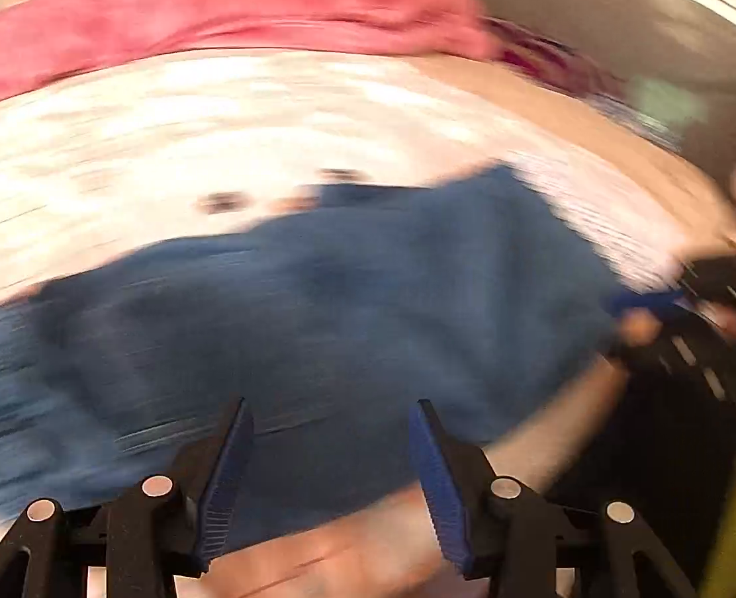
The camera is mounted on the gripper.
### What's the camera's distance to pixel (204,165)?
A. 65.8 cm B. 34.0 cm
B

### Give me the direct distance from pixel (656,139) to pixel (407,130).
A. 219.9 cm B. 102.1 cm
B

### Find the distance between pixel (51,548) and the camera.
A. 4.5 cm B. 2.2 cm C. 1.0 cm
A

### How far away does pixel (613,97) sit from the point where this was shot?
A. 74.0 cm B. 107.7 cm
B

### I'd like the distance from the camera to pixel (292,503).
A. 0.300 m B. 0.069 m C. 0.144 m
C

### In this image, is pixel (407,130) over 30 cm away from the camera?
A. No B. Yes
B

